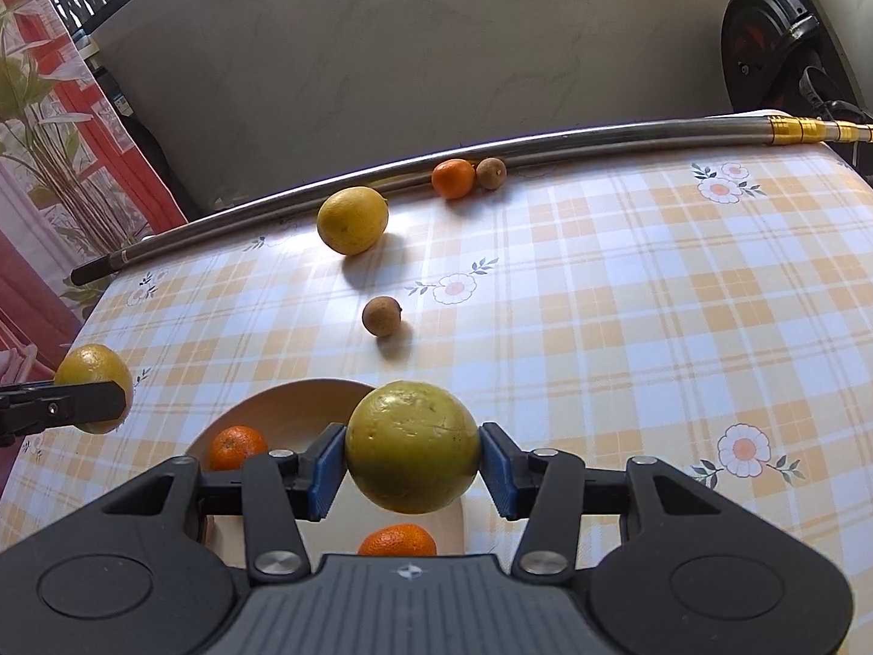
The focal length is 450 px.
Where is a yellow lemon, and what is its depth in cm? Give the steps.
Pixel: (411, 436)
Edges: (346, 442), (480, 454)
Span in pixels = √((480 - 346)² + (454 - 442)²) = 135 px
Actual span ≈ 3.8 cm
Distance = focal length · actual span / span in pixels = 450 · 3.8 / 135 = 12.7 cm
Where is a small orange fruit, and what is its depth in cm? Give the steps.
Pixel: (451, 177)
Edges: (431, 183), (475, 174)
Span in pixels = √((475 - 431)² + (183 - 174)²) = 45 px
Actual span ≈ 4.0 cm
Distance = focal length · actual span / span in pixels = 450 · 4.0 / 45 = 40.0 cm
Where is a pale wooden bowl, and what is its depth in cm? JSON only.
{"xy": [290, 414], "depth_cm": 27.2}
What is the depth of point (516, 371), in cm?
25.9
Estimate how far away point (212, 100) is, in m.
1.352
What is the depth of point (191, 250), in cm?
51.6
